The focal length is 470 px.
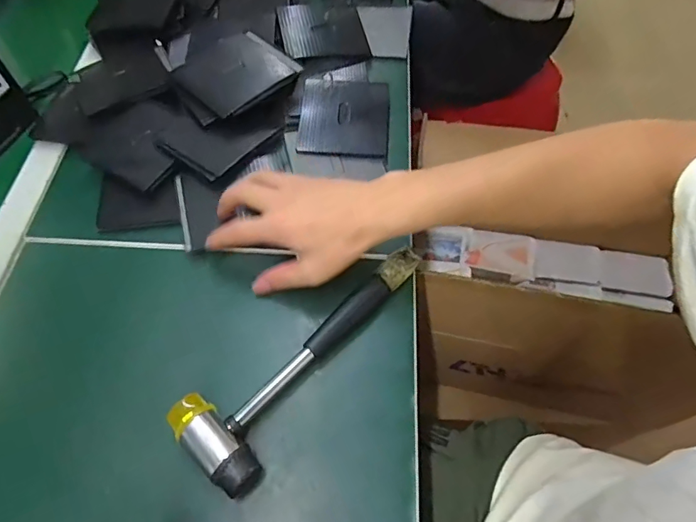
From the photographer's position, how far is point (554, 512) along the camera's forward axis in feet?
1.451

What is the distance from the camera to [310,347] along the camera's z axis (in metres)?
0.395

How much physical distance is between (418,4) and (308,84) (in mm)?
518

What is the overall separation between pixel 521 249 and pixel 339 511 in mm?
712

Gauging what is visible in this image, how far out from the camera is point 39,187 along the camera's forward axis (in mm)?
494

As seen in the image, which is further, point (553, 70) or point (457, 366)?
point (553, 70)

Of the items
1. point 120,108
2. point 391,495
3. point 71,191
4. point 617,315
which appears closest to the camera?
point 391,495

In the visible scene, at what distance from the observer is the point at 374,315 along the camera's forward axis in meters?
0.415

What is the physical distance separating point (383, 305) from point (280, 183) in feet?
0.466

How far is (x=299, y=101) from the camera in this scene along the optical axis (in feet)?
1.783

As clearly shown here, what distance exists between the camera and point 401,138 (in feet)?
1.745

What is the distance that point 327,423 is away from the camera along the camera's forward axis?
0.383 meters

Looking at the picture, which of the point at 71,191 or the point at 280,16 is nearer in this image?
the point at 71,191

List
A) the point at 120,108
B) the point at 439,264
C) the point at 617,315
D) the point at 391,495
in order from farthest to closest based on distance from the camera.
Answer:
1. the point at 439,264
2. the point at 617,315
3. the point at 120,108
4. the point at 391,495

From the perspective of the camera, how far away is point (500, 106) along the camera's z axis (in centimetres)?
103.9

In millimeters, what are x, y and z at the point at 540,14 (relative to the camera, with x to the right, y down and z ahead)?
(336, -434, 866)

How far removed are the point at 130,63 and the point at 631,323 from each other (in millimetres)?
697

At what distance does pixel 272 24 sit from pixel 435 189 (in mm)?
361

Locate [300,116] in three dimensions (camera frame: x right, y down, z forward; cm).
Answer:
(-5.5, -16.4, 53.3)

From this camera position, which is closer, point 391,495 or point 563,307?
point 391,495

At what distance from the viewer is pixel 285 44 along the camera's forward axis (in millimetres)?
588

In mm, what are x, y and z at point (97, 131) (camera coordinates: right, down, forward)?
(-290, -150, 526)

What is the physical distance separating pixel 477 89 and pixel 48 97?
0.807m
